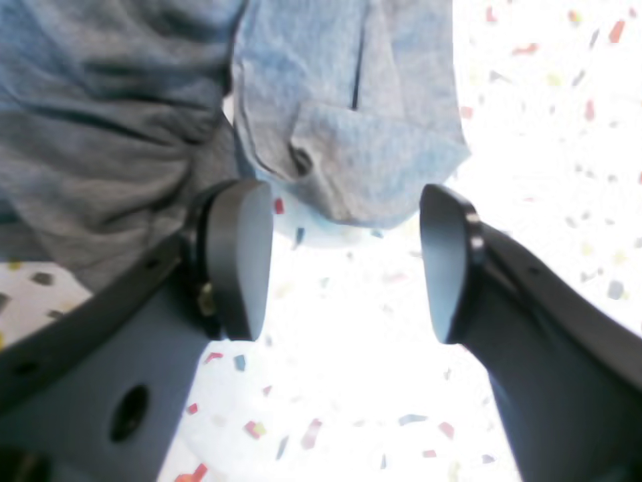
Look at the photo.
> Q: distance between the point at 119,242 and the point at 346,312?
1: 8 inches
2: 5 inches
2
> Guess how far the point at 453,286 is from the lens.
1: 10 inches
2: 6 inches
3: 3 inches
3
> What's nearer the camera in this picture, the point at 346,312 or the point at 119,242?
1: the point at 346,312
2: the point at 119,242
2
> Which one's nearer, the point at 612,397 or the point at 196,73?
1: the point at 196,73
2: the point at 612,397
2
> Which is nearer to us in this shot, the point at 50,272 or the point at 526,357?
1: the point at 50,272
2: the point at 526,357
2
> From the point at 50,272, how far is the point at 196,73?
1: 3 inches
2: 5 inches
2
> how far the point at 526,357 from the point at 453,286
A rough figure will do.
1 inch
